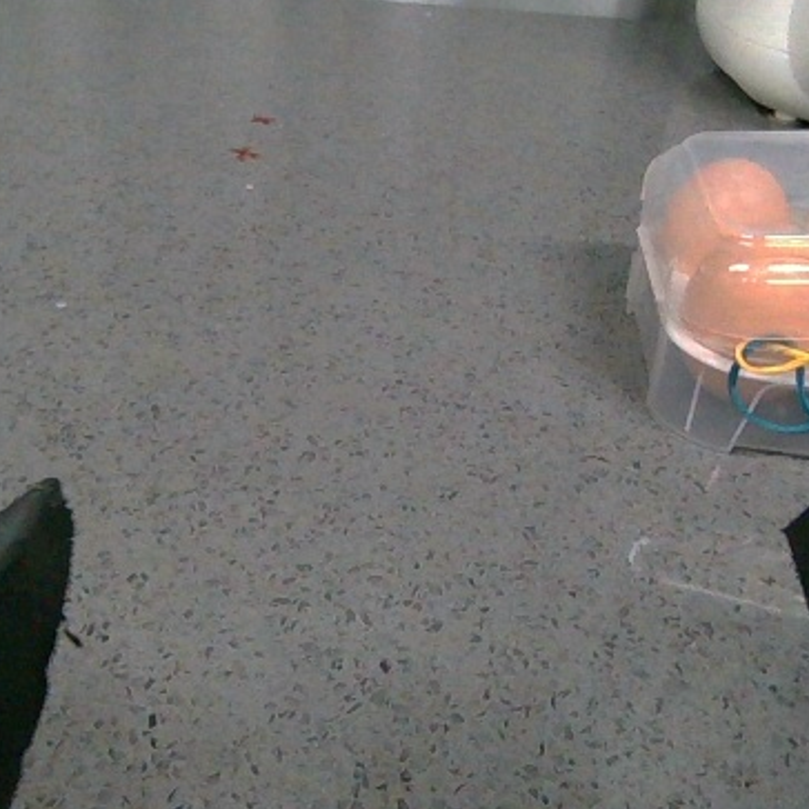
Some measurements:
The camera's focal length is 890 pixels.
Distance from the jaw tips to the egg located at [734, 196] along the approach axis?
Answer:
185 millimeters
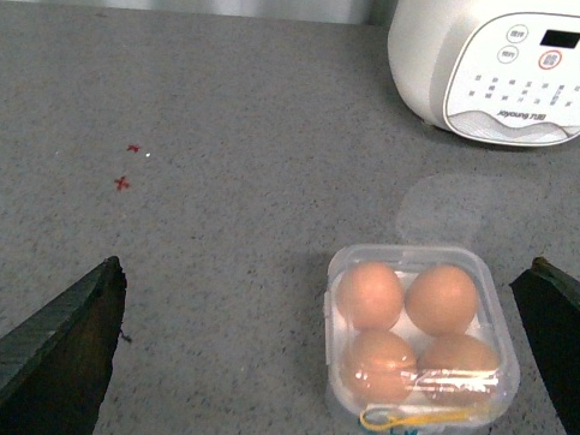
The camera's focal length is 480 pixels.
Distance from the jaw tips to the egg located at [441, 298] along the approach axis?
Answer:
134 millimeters
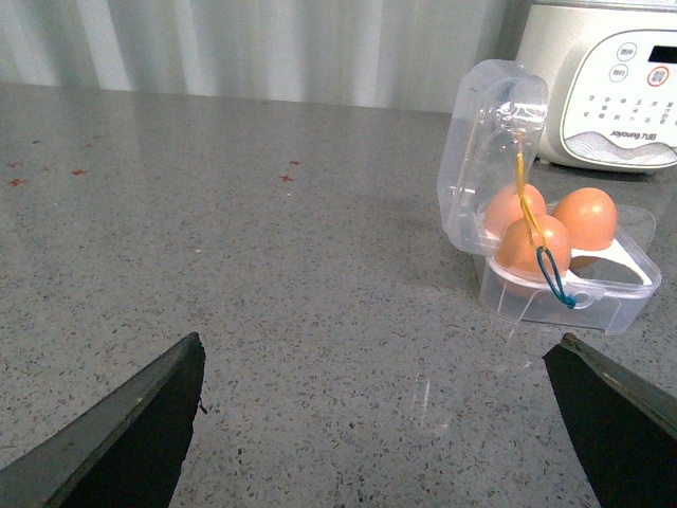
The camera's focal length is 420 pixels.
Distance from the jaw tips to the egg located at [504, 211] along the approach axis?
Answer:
171 millimeters
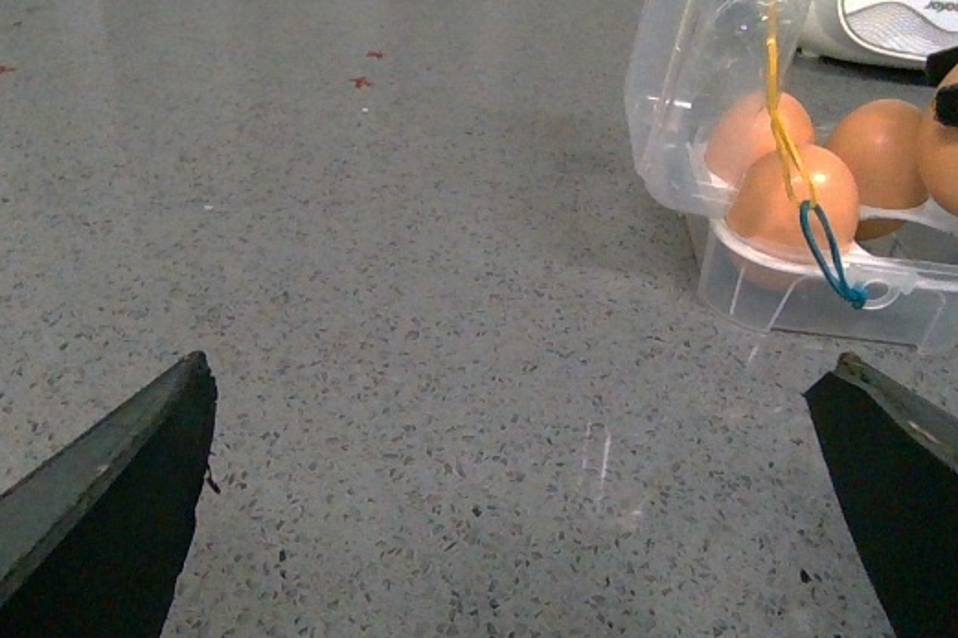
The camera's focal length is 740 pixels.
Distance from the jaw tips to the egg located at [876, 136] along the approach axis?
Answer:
179 millimeters
